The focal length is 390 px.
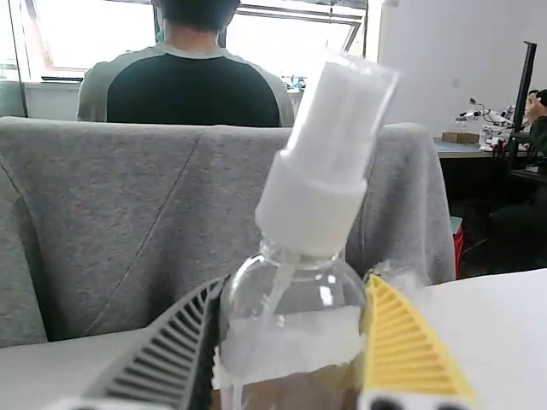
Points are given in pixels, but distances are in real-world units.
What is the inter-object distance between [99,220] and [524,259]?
1.571 m

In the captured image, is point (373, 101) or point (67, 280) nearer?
point (373, 101)

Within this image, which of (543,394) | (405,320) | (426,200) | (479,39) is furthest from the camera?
(479,39)

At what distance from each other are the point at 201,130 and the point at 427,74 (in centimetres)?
250.6

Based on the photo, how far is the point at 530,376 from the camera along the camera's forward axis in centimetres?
31.9

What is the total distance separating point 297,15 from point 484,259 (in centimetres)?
168.3

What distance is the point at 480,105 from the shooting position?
257.2cm

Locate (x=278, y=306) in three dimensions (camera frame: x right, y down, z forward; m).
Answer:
(0.001, 0.025, 0.096)

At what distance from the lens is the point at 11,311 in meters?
0.360

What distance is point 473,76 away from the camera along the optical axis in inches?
100.65

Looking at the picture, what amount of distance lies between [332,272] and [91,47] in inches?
91.11

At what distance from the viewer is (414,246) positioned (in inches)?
18.58

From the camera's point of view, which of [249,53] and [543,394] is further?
[249,53]

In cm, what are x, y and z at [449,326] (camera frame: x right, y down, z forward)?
(17.5, 12.1, 39.0)

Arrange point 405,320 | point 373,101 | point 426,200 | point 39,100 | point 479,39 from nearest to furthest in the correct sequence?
point 373,101
point 405,320
point 426,200
point 39,100
point 479,39

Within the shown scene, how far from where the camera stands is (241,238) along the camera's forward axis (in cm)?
39.9

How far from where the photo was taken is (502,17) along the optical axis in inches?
97.47

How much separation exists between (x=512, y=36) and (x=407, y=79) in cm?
76.3

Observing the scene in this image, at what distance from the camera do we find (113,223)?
0.367 meters

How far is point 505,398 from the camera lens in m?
0.296

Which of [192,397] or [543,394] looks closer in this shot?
[192,397]

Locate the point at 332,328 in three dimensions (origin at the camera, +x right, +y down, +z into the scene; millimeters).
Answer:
(14, 30, 96)

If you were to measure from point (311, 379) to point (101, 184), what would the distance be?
317mm
